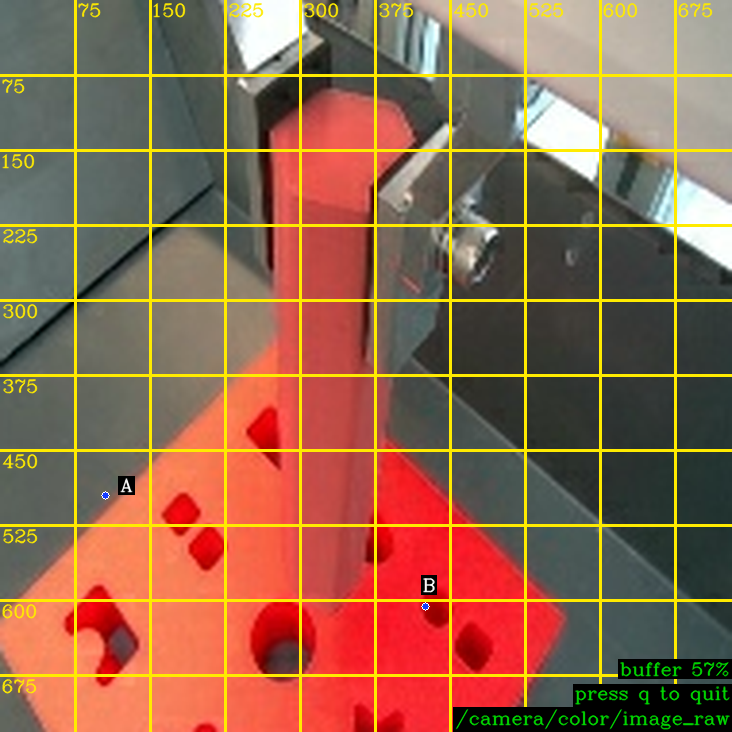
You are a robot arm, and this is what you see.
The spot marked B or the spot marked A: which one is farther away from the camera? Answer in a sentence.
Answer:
The farther one is the spot marked A.
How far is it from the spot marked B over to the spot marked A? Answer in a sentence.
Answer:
My estimate is 22.9cm.
